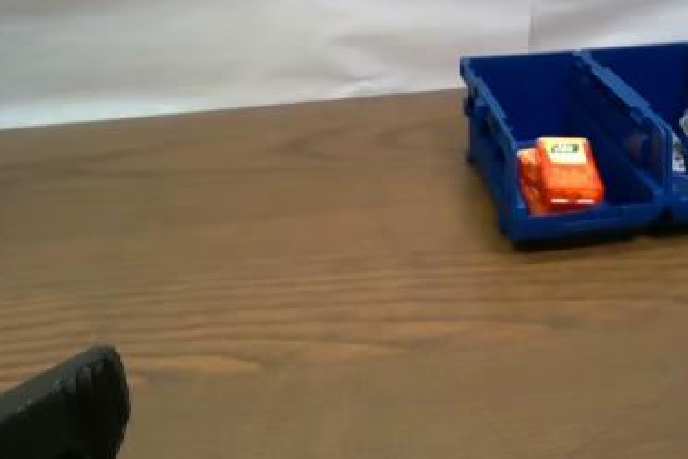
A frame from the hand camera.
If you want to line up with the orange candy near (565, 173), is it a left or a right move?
right
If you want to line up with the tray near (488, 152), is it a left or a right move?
right
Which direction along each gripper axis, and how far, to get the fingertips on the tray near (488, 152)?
44 mm to the right; 105 mm down; 321 mm forward
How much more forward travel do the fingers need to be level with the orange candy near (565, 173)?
282 mm
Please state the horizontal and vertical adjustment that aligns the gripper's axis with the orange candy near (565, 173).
91 mm to the right; 101 mm down
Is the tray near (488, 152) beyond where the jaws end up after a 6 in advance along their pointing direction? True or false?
true
